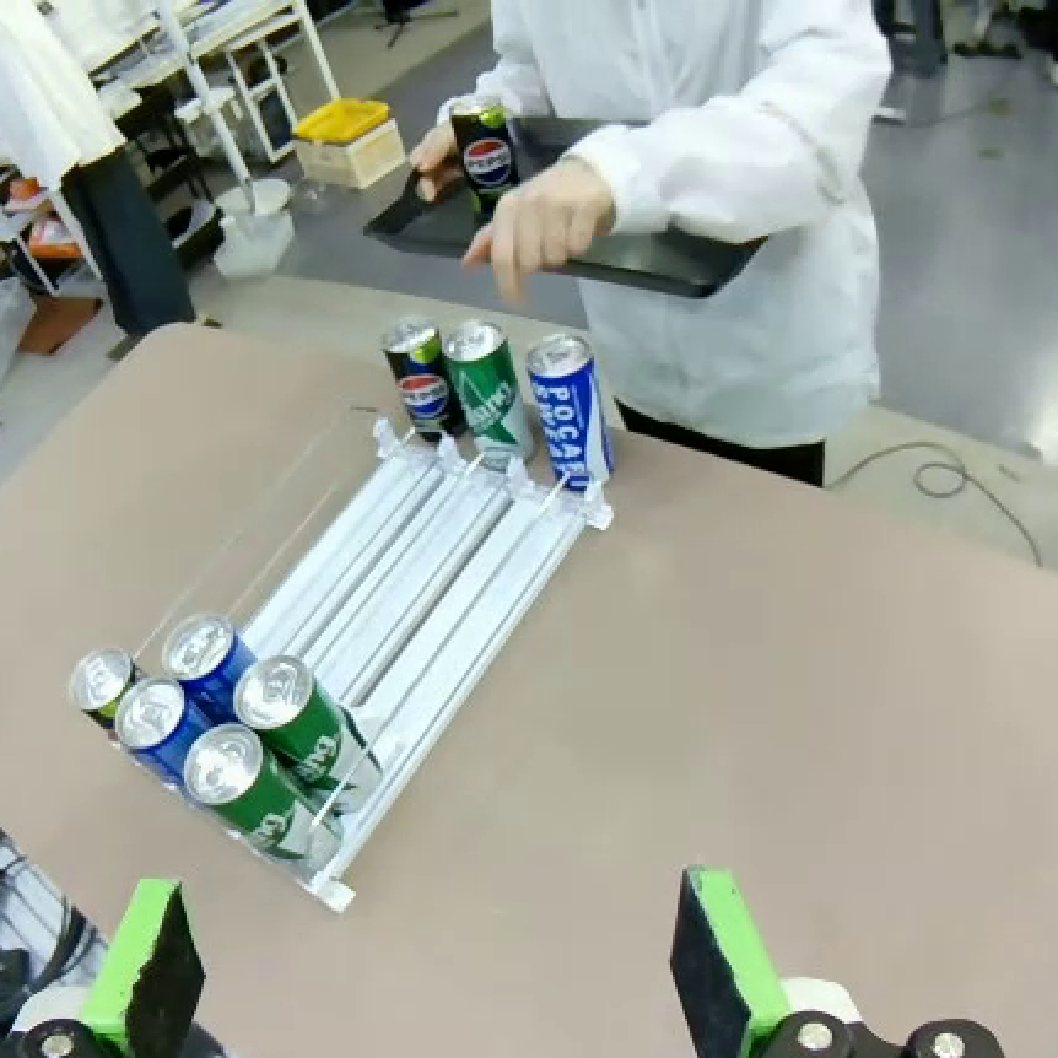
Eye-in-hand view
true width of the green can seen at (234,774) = 45 millimeters
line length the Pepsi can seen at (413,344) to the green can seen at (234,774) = 406 millimeters
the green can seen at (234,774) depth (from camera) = 498 millimeters
